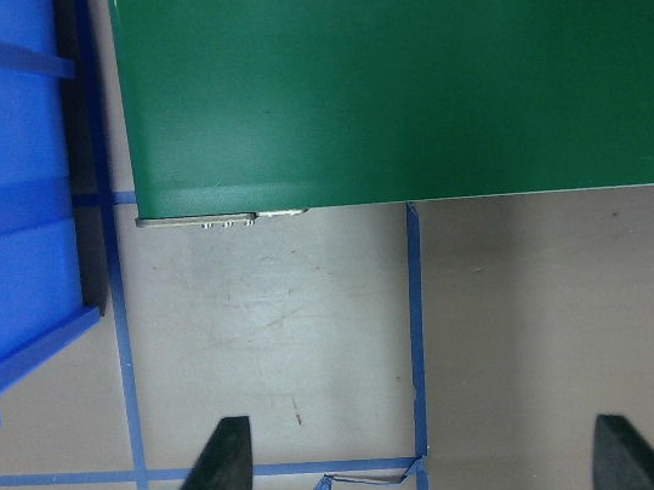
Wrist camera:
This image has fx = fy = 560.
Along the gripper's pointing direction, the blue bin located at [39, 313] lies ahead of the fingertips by 221 millimetres.
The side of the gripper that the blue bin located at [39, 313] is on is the left.
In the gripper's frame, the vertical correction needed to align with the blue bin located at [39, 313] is 26 millimetres down.
